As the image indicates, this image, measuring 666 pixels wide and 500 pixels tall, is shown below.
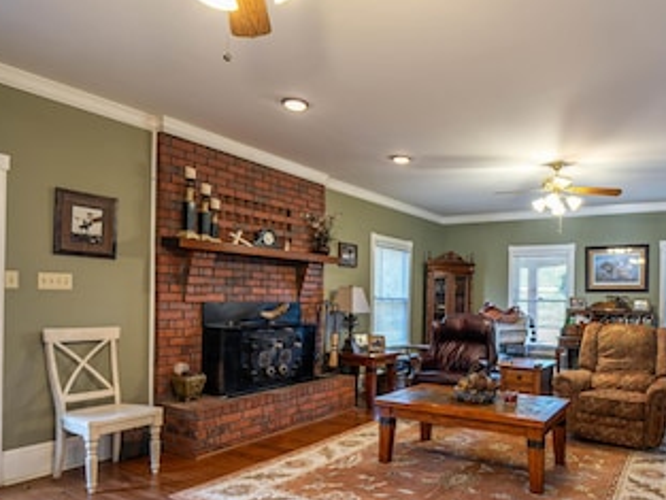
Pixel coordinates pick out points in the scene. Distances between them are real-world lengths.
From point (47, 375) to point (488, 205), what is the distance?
5.22 m

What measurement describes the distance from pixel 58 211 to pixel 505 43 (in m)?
3.06

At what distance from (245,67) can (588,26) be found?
6.31 feet

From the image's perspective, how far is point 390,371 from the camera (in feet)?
18.4

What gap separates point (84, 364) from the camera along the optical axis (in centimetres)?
377

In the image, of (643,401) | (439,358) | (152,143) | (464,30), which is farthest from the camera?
(439,358)

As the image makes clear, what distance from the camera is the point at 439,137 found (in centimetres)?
406

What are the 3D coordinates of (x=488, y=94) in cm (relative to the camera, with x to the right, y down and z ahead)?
(104, -99, 315)

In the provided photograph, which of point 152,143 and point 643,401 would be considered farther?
point 152,143

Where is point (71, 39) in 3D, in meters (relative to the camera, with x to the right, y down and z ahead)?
(-1.30, -1.08, 3.13)

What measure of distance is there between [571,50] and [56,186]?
3.37 metres

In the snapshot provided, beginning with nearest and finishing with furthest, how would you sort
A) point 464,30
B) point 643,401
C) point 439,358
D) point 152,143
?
point 464,30, point 643,401, point 152,143, point 439,358

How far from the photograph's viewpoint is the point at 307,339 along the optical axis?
16.5ft

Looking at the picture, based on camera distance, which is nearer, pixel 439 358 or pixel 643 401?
pixel 643 401

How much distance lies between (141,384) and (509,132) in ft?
11.4

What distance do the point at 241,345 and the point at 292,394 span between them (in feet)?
2.21

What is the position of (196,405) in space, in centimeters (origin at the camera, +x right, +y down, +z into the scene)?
(-96, 121, 400)

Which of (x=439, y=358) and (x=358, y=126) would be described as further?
(x=439, y=358)

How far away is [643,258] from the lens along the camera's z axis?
579 centimetres

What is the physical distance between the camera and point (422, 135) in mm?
4051

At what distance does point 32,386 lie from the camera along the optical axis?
3.65 meters

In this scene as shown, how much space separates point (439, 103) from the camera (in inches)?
133

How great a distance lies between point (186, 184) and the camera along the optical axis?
445 centimetres
